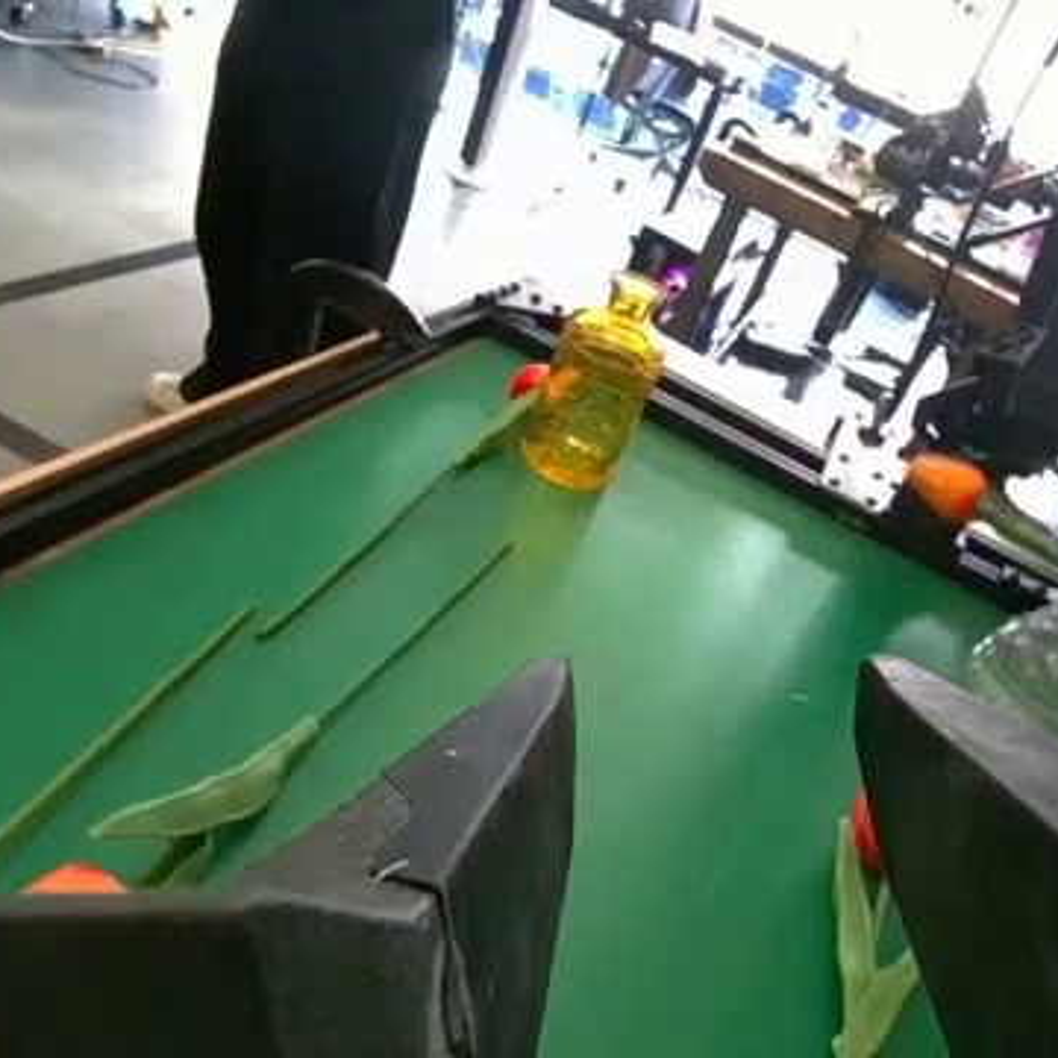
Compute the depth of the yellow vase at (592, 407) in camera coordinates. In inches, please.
roughly 22.3 in

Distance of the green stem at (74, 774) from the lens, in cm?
roughly 31.2 cm

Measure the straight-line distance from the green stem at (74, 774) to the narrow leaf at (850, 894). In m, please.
roughly 0.293 m

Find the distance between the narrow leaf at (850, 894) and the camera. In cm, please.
roughly 39.0 cm

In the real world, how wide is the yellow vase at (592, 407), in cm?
roughly 5.9 cm

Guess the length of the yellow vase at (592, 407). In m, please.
roughly 0.131 m

